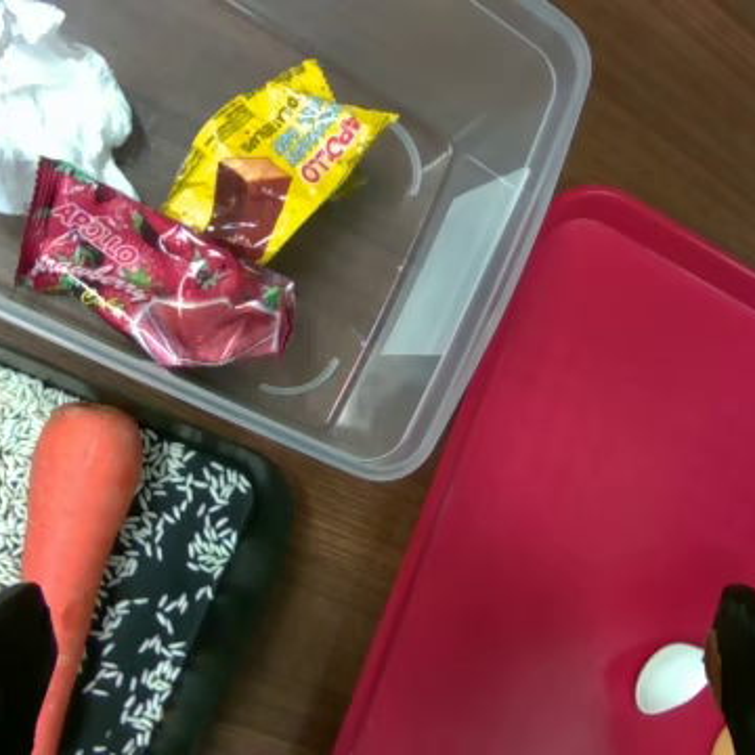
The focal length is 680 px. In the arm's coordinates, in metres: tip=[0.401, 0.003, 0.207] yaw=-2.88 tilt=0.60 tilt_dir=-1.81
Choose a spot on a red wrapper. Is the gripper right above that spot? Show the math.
Red wrapper: at (191, 300)
Spot straight below the gripper: (231, 482)
Offset right in the picture ≈ -0.021 m
Offset up in the picture ≈ 0.073 m
Picture right, in the arm's axes = (cos(yaw), sin(yaw)) = (cos(-2.88), sin(-2.88)) = (-0.966, -0.259)
Picture up, in the arm's axes = (-sin(yaw), cos(yaw)) = (0.259, -0.966)
Move = offset right · picture right + offset up · picture up = -0.021 · (-0.966, -0.259) + 0.073 · (0.259, -0.966) = (0.039, -0.065) m
New position = tip + move = (0.401, 0.003) + (0.039, -0.065) = (0.440, -0.062) m
Distance to move = √(0.039² + (-0.065)²) = 0.076 m
Lined up (within 0.02 m)? 0.076 ≥ 0.02, so no
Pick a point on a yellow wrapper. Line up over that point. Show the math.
Yellow wrapper: at (286, 139)
Spot straight below the gripper: (231, 482)
Offset right in the picture ≈ 0.014 m
Offset up in the picture ≈ 0.142 m
Picture right, in the arm's axes = (cos(yaw), sin(yaw)) = (cos(-2.88), sin(-2.88)) = (-0.966, -0.259)
Picture up, in the arm's axes = (-sin(yaw), cos(yaw)) = (0.259, -0.966)
Move = offset right · picture right + offset up · picture up = 0.014 · (-0.966, -0.259) + 0.142 · (0.259, -0.966) = (0.023, -0.141) m
New position = tip + move = (0.401, 0.003) + (0.023, -0.141) = (0.424, -0.138) m
Distance to move = √(0.023² + (-0.141)²) = 0.143 m
Lined up before the move (within 0.02 m)? 0.143 ≥ 0.02, so no
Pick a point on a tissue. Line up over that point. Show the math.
Tissue: at (15, 87)
Spot straight below the gripper: (231, 482)
Offset right in the picture ≈ -0.085 m
Offset up in the picture ≈ 0.148 m
Picture right, in the arm's axes = (cos(yaw), sin(yaw)) = (cos(-2.88), sin(-2.88)) = (-0.966, -0.259)
Picture up, in the arm's axes = (-sin(yaw), cos(yaw)) = (0.259, -0.966)
Move = offset right · picture right + offset up · picture up = -0.085 · (-0.966, -0.259) + 0.148 · (0.259, -0.966) = (0.120, -0.121) m
New position = tip + move = (0.401, 0.003) + (0.120, -0.121) = (0.521, -0.118) m
Distance to move = √(0.120² + (-0.121)²) = 0.170 m
Lined up before the move (within 0.02 m)? 0.170 ≥ 0.02, so no
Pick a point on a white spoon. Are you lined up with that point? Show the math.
White spoon: at (672, 680)
Spot straight below the gripper: (231, 482)
Offset right in the picture ≈ 0.229 m
Offset up in the picture ≈ -0.108 m
Picture right, in the arm's axes = (cos(yaw), sin(yaw)) = (cos(-2.88), sin(-2.88)) = (-0.966, -0.259)
Picture up, in the arm's axes = (-sin(yaw), cos(yaw)) = (0.259, -0.966)
Move = offset right · picture right + offset up · picture up = 0.229 · (-0.966, -0.259) + (-0.108) · (0.259, -0.966) = (-0.249, 0.045) m
New position = tip + move = (0.401, 0.003) + (-0.249, 0.045) = (0.152, 0.048) m
Distance to move = √((-0.249)² + 0.045²) = 0.253 m
Lined up (within 0.02 m)? 0.253 ≥ 0.02, so no
